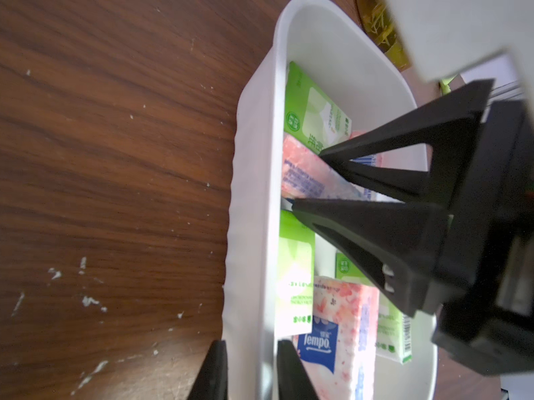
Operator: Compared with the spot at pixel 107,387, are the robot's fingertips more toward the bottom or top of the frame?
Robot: top
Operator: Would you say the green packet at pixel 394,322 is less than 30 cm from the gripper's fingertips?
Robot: yes
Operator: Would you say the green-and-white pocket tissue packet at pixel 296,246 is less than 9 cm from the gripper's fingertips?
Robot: yes
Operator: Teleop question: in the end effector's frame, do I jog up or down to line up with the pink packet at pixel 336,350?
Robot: down
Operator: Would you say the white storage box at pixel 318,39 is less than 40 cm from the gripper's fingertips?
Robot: yes
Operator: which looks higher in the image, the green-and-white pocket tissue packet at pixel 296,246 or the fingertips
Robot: the green-and-white pocket tissue packet at pixel 296,246
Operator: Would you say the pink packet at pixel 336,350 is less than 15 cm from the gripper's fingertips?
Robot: yes
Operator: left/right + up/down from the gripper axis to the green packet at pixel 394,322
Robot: right by 10.1 cm; down by 5.2 cm
